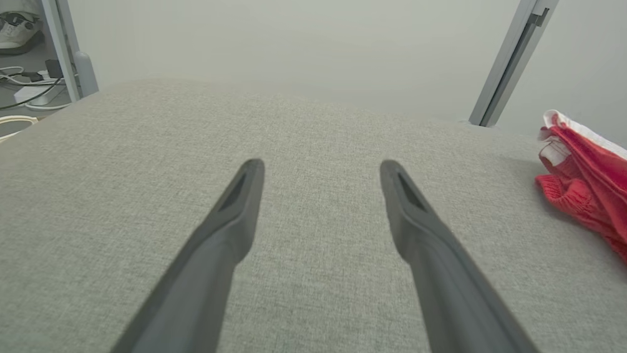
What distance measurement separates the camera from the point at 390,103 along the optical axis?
0.700 m

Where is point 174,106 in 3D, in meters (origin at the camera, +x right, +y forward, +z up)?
(-0.162, 0.361, 0.082)

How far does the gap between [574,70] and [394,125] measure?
0.517 m

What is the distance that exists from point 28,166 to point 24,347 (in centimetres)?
16.6

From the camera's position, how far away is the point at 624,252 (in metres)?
0.215

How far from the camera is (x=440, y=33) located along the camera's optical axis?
1.937 feet

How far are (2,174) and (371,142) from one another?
1.056 feet

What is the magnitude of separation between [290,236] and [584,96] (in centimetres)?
75.5

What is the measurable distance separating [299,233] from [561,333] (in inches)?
6.76

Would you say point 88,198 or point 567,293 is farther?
point 88,198

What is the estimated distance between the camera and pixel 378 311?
0.589ft

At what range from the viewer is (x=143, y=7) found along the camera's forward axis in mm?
685

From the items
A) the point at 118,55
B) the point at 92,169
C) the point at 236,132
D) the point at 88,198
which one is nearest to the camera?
the point at 88,198

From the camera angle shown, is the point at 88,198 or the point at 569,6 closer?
the point at 88,198

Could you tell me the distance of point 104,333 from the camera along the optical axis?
16.1 centimetres

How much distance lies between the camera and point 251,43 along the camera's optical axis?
68.3cm

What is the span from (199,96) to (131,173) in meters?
0.174

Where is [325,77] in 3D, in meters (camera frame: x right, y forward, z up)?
(0.027, 0.695, 0.231)

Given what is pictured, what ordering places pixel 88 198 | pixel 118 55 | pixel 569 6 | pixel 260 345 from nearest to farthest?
pixel 260 345 → pixel 88 198 → pixel 569 6 → pixel 118 55

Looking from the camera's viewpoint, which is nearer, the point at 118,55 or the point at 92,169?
the point at 92,169

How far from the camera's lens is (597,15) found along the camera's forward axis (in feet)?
1.684

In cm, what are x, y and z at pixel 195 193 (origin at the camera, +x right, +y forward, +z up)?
(-9.0, 24.0, -1.3)

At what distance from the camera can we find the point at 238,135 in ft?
1.028
